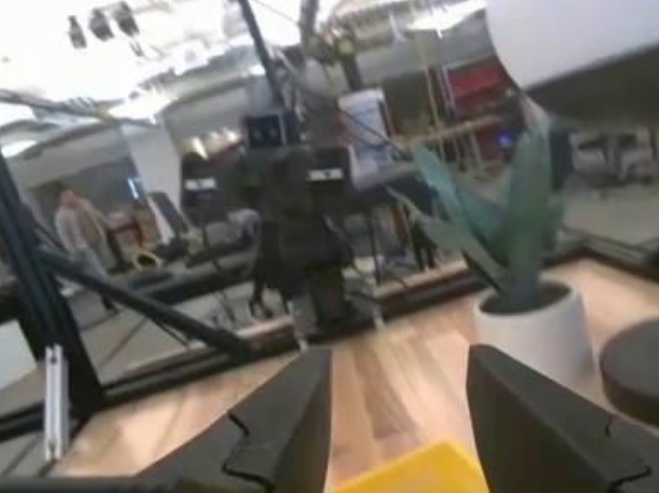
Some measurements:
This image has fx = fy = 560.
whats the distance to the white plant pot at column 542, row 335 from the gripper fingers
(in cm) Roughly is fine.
Looks like 40 cm.
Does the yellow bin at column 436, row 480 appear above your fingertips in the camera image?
No.
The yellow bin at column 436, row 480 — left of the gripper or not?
no
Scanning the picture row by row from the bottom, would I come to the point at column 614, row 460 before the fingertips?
Yes.
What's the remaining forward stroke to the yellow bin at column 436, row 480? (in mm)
That'd be 189 mm.
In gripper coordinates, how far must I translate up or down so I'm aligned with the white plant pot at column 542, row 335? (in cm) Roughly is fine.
Go 16 cm down.
